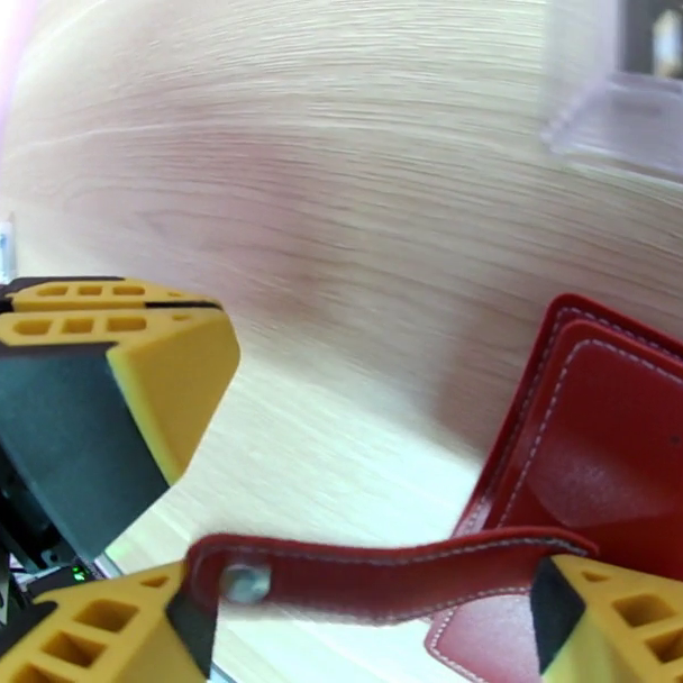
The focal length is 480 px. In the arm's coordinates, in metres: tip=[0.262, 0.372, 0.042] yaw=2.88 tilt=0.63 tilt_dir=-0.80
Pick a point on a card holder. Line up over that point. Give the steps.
Card holder: pixel (636, 444)
Spot straight below the gripper: (448, 517)
Offset right in the image ≈ 0.045 m
Offset up in the image ≈ 0.031 m
Image right, in the arm's axes = (cos(yaw), sin(yaw)) = (cos(2.88), sin(2.88)) = (-0.966, 0.259)
Image up, in the arm's axes = (-sin(yaw), cos(yaw)) = (-0.259, -0.966)
Move = offset right * image right + offset up * image up = 0.045 * (-0.966, 0.259) + 0.031 * (-0.259, -0.966) = (-0.051, -0.018) m
New position = tip + move = (0.262, 0.372) + (-0.051, -0.018) = (0.211, 0.354) m
Distance to move = sqrt((-0.051)^2 + (-0.018)^2) = 0.054 m
Lined up before moving (within 0.02 m)? 0.054 >= 0.02, so no
